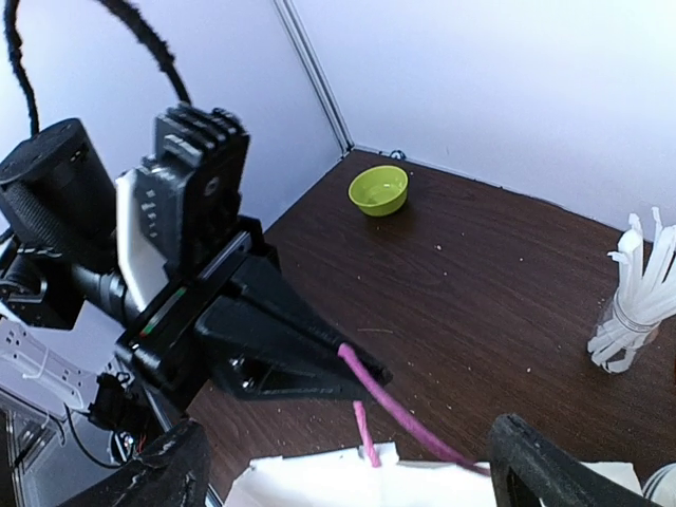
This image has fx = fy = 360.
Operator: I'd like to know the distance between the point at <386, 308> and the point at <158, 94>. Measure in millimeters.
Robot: 558 millimeters.
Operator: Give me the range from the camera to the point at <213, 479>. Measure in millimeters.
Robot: 439 millimeters.
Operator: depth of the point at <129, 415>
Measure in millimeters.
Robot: 499 millimeters.
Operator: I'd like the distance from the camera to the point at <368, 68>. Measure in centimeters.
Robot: 66 centimeters.
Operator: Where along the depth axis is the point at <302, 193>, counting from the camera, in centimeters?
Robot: 89 centimeters.
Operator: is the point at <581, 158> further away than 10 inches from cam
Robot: Yes.
